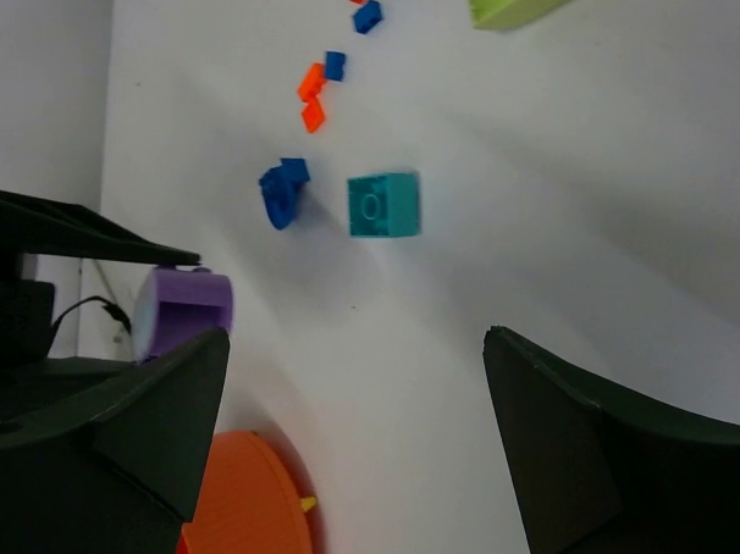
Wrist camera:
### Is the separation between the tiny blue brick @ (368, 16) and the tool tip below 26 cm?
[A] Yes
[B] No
[A] Yes

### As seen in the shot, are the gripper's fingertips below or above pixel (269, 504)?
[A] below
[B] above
[B] above

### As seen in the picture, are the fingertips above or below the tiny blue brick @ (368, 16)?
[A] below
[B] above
[A] below

